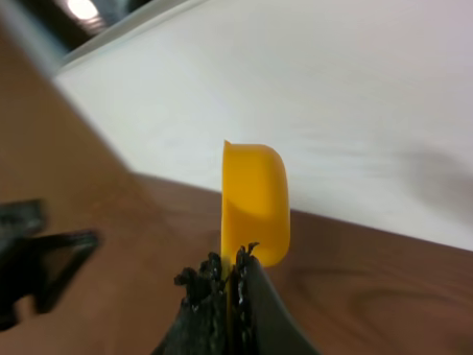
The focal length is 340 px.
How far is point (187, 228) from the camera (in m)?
0.685
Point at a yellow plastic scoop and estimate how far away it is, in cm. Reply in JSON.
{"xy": [255, 191], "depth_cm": 11.3}
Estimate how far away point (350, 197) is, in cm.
44.3
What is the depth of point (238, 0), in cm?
33.1
